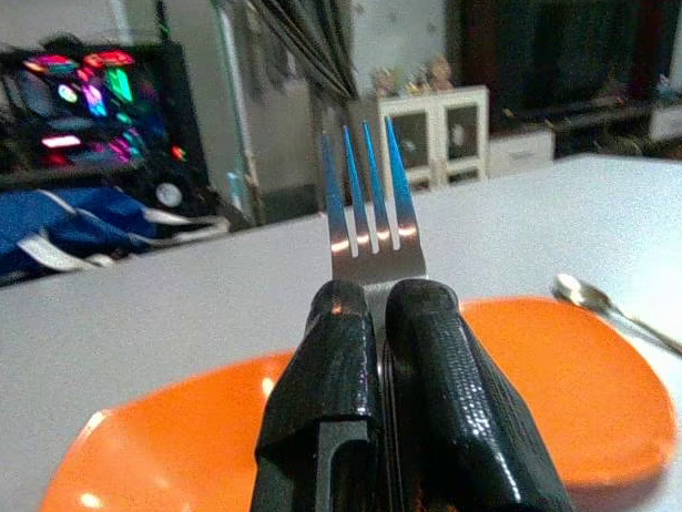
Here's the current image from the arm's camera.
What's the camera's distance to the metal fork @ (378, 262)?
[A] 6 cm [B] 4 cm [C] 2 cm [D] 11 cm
[D]
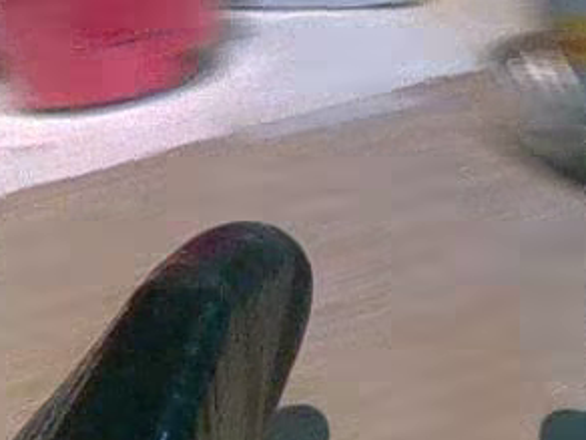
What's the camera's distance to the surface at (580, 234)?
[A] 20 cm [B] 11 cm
[A]
